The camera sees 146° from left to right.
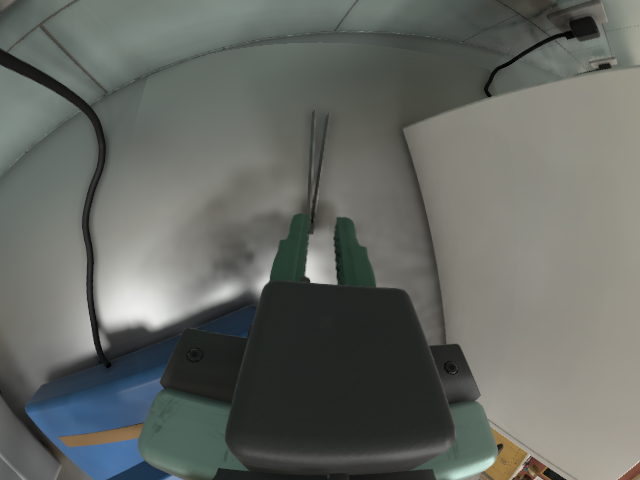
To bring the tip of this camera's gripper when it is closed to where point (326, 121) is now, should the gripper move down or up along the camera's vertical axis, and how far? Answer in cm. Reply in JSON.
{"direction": "up", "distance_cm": 8.4}

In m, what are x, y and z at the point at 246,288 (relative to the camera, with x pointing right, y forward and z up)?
(-0.056, 0.182, -0.037)

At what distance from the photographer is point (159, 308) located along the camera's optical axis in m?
0.161

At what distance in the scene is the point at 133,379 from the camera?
116 mm

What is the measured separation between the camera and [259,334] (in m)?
0.038

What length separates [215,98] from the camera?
0.155m

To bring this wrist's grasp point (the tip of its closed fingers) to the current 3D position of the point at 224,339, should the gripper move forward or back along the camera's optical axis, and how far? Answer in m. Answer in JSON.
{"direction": "back", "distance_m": 0.109}

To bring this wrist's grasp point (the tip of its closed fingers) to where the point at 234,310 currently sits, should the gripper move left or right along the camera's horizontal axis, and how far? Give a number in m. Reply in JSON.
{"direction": "left", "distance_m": 0.067}

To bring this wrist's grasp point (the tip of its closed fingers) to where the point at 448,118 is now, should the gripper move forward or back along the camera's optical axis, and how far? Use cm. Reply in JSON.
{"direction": "back", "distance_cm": 1.9}

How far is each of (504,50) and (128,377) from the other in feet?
1.988

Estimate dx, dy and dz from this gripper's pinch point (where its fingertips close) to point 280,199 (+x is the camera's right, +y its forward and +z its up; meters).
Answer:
(-0.031, 0.014, 0.021)

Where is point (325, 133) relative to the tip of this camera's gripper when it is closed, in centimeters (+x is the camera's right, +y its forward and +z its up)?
(0.3, 1.2, 7.3)

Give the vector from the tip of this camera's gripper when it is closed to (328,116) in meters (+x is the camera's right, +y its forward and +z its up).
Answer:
(0.005, 0.010, 0.087)

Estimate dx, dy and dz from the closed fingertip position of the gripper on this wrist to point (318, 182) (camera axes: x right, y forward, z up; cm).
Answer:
(-0.3, 1.5, 3.4)

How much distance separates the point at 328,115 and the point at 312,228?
0.089 m

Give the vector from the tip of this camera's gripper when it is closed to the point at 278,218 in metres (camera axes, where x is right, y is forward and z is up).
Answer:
(-0.032, 0.015, 0.007)

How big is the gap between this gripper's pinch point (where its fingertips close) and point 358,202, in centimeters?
5.1

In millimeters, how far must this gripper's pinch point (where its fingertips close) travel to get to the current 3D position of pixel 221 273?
82

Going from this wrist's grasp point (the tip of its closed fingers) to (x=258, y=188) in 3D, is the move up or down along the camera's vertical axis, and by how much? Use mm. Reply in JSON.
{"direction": "up", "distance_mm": 28}
